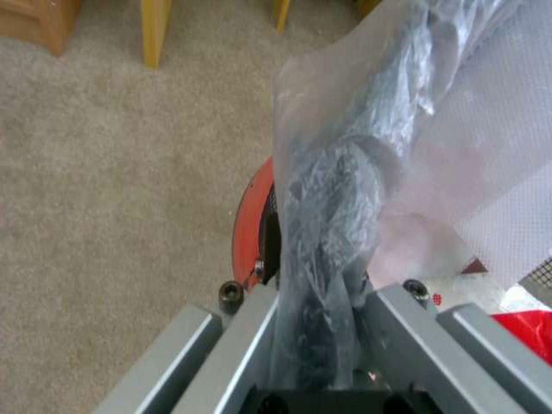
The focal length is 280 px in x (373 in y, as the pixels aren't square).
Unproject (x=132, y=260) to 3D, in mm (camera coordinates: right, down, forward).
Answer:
(-219, 64, 434)

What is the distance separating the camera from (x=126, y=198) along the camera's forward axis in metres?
0.468

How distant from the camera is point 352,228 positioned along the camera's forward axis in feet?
0.279

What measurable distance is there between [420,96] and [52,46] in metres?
0.660

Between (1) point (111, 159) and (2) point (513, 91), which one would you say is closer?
(2) point (513, 91)

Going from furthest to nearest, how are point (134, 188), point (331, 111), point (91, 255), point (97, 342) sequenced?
point (134, 188), point (91, 255), point (97, 342), point (331, 111)

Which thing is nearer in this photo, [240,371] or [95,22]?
[240,371]

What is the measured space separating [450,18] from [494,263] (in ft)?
0.413

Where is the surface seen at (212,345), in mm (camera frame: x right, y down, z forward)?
(-18, 31, 82)

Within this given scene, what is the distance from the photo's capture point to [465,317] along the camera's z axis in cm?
7.9

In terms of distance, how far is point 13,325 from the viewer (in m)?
0.361

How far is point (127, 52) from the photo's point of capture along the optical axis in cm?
58.7

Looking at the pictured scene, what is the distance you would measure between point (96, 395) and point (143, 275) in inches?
5.05

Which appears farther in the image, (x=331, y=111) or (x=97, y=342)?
(x=97, y=342)

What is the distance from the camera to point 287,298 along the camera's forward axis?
0.087 m

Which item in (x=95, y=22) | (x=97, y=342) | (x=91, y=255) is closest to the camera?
(x=97, y=342)

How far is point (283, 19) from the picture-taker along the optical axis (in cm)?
73.3

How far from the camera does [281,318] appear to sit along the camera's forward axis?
0.287 ft

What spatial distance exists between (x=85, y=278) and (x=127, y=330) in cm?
8.6

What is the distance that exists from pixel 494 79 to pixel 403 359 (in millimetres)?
92

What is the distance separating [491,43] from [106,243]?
480 millimetres

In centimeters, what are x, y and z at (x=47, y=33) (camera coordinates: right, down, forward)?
(-40.8, -23.1, 50.5)

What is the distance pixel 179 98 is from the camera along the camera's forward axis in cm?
58.0
